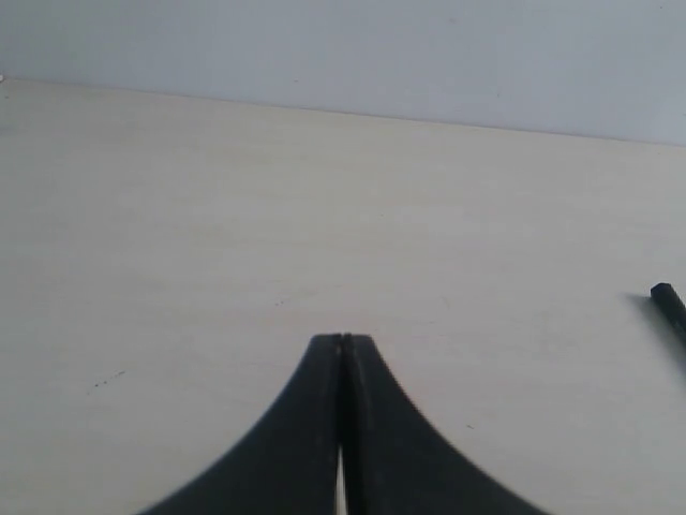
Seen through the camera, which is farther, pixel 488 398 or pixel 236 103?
pixel 236 103

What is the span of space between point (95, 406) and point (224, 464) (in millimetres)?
273

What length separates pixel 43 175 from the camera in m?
0.496

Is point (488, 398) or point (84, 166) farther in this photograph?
point (84, 166)

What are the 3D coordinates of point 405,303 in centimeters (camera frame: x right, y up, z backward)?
(4.9, -5.2, -39.6)

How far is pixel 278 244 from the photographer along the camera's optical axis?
0.443 m

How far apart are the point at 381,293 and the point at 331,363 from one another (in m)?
0.305

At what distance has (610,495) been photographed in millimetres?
287

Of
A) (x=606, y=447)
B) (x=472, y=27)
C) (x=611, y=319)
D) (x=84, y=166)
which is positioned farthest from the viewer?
(x=472, y=27)

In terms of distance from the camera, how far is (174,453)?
28.4 centimetres

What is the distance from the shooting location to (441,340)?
36.8 centimetres

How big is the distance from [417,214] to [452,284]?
0.102 m

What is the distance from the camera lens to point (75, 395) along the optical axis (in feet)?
1.009

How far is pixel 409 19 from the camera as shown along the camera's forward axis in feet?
2.002

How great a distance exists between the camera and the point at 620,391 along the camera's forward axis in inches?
13.64

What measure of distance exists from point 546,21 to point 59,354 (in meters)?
0.598

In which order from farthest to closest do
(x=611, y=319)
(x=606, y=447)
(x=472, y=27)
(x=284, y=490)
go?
(x=472, y=27)
(x=611, y=319)
(x=606, y=447)
(x=284, y=490)

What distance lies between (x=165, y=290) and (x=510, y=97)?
19.64 inches

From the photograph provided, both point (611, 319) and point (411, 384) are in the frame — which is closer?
point (411, 384)

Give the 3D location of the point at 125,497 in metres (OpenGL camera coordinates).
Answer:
(-0.106, -0.130, -0.263)

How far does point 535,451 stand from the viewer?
0.304 meters

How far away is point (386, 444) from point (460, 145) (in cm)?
59.2

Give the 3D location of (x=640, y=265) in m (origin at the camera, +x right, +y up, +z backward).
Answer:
(0.260, -0.028, -0.462)
